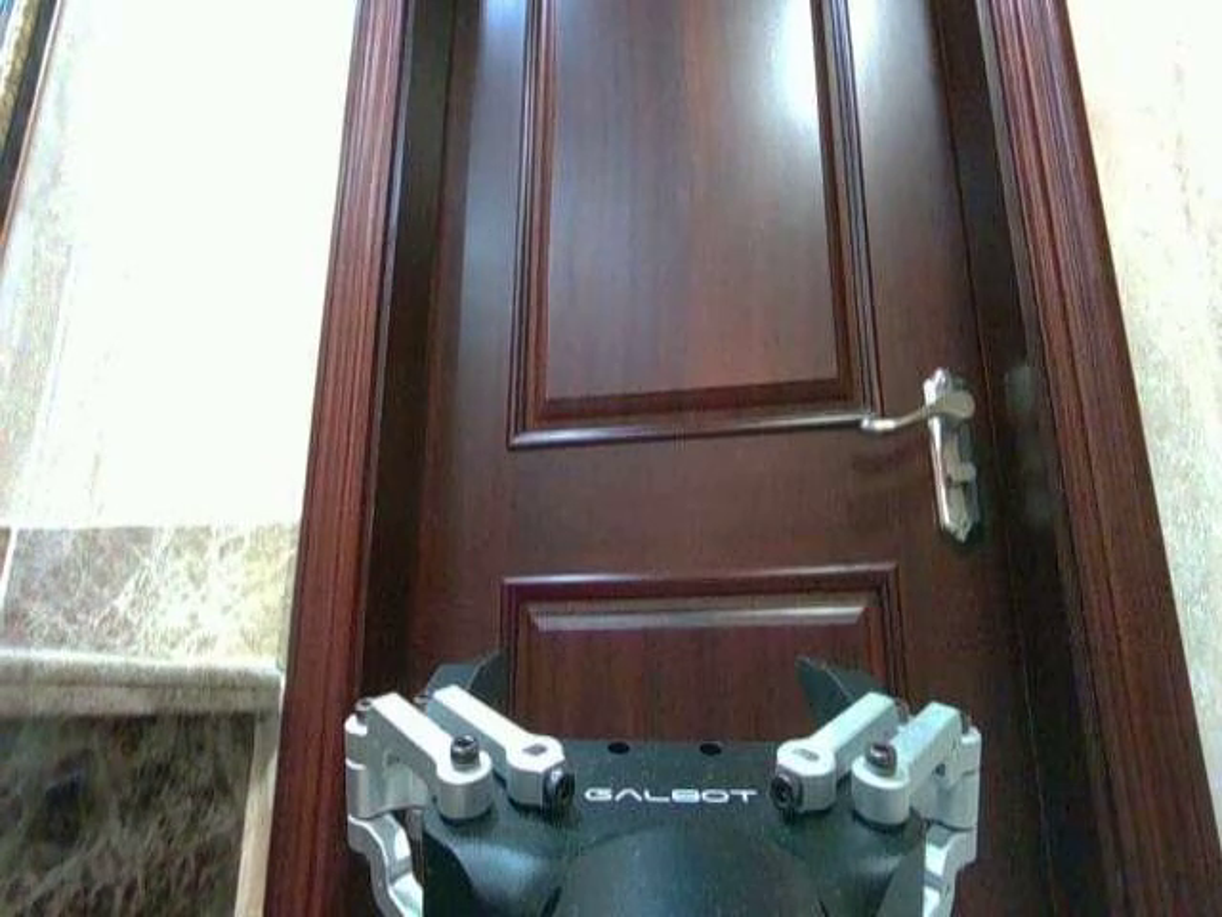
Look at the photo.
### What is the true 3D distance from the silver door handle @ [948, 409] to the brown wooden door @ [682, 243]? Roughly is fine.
roughly 34 centimetres

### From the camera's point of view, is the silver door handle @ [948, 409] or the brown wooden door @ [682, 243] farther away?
the brown wooden door

